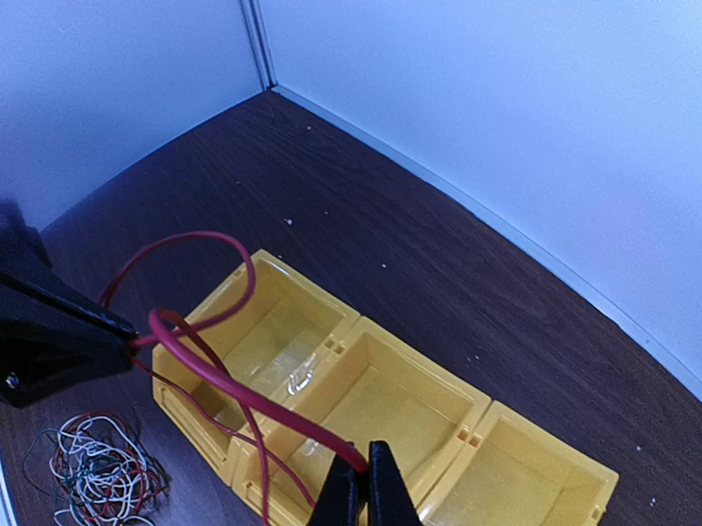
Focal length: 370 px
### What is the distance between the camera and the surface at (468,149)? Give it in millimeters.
435 mm

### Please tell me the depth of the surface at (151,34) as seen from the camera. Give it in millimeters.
524 mm

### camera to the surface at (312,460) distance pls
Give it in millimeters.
292 mm

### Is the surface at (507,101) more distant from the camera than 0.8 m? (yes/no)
No

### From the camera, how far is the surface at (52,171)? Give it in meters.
0.53 m

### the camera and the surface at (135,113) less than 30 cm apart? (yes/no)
No

